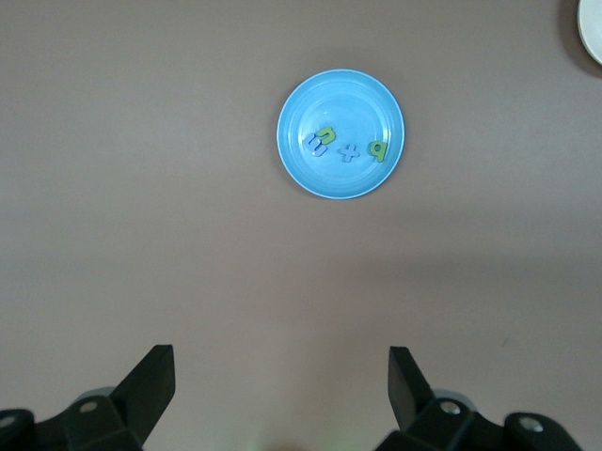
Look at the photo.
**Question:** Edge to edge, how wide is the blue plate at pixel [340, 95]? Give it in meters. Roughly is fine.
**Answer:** Probably around 0.20 meters.

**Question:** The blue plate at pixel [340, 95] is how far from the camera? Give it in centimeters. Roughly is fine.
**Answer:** Around 57 centimeters.

